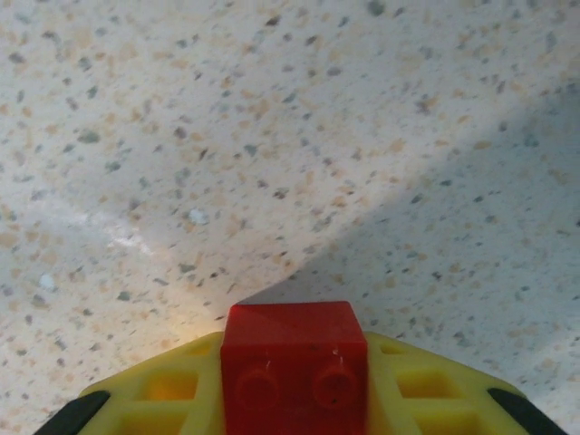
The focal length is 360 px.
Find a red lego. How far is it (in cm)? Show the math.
Position in the image: (294, 357)
Edge pixels: (221, 368), (366, 368)
Apparent size = 366 - 221 = 145 px
Actual size ≈ 3.0 cm
Depth = focal length × actual size / apparent size = 360 × 3.0 / 145 = 7.4 cm
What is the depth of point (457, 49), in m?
0.081
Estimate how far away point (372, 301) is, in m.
0.095
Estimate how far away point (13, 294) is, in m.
0.088
